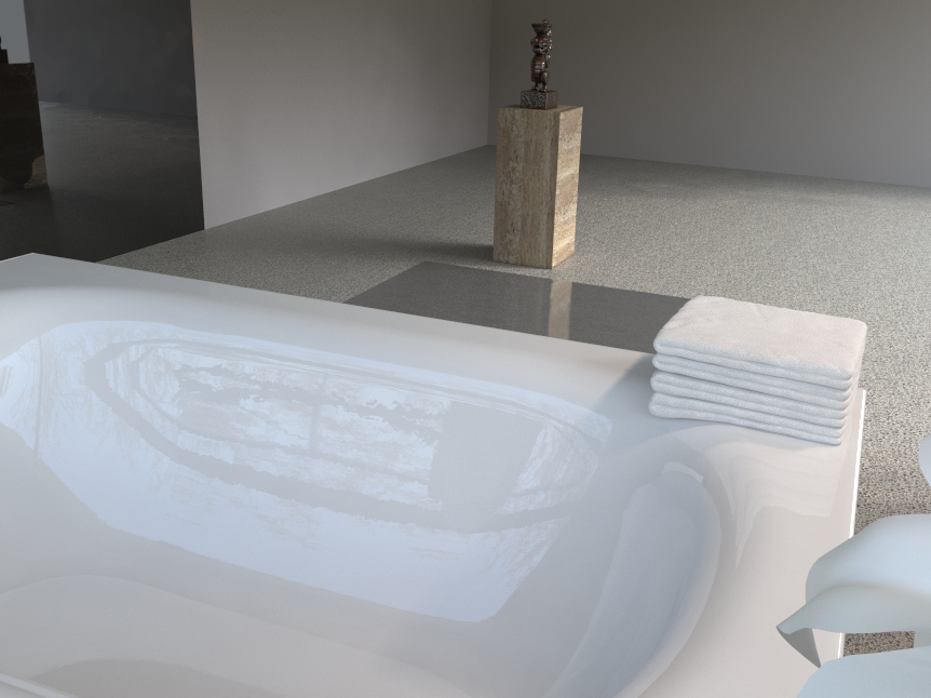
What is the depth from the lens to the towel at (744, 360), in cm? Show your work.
Edge pixels: (653, 347), (858, 381)
Physical size across the view ≈ 36.0 cm
Size in the image = sqrt((858 - 653)^2 + (381 - 347)^2) = 208 px
Focal length ≈ 960 px
Depth = focal length * physical size / size in the image = 960 * 36.0 / 208 = 166.2 cm
